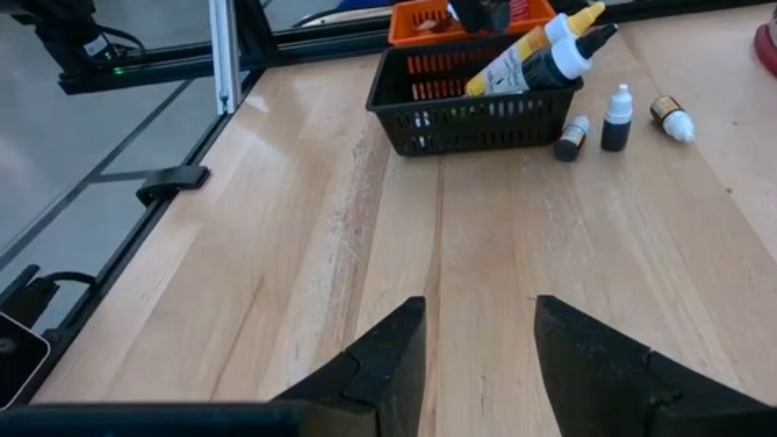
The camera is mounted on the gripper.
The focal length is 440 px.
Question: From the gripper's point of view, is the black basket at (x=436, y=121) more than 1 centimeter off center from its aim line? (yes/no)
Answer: yes

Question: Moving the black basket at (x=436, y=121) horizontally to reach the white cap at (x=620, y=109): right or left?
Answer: right

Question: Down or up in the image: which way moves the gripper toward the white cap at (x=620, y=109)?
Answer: up

